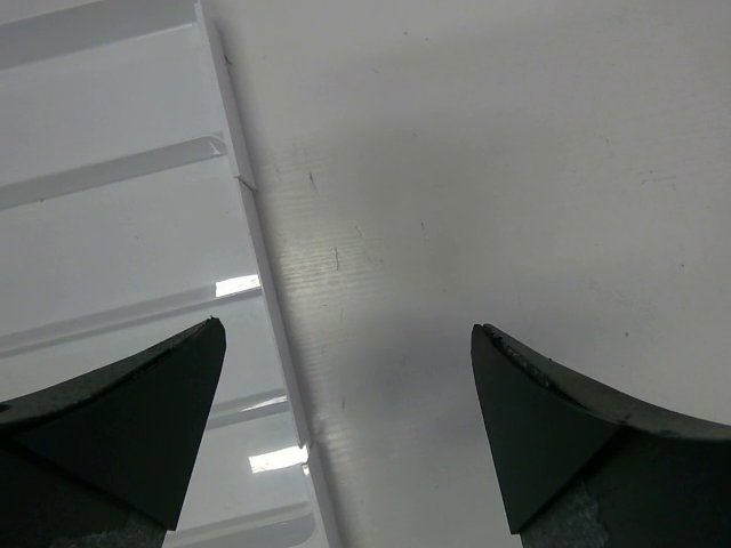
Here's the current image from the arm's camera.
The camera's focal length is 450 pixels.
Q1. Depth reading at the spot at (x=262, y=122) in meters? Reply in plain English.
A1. That's 0.320 meters.

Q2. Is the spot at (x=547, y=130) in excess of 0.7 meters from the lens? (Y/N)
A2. N

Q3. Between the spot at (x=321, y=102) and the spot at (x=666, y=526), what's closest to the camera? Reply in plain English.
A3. The spot at (x=666, y=526) is in front.

